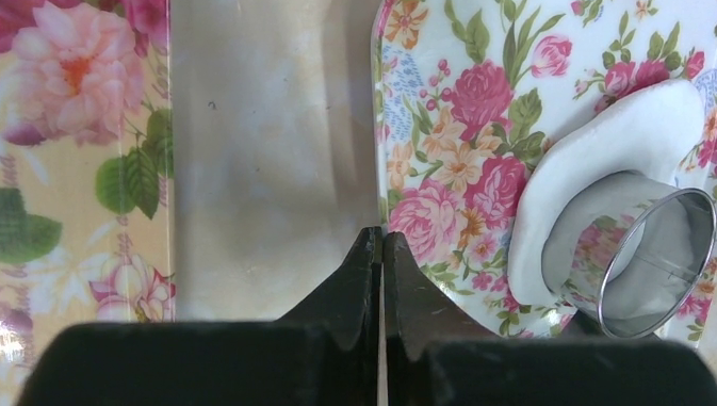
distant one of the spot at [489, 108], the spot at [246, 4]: the spot at [489, 108]
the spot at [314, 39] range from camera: 130mm
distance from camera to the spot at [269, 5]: 122mm
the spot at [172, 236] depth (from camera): 119mm
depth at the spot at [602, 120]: 179mm
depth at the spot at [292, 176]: 144mm
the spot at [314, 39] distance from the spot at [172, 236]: 66mm
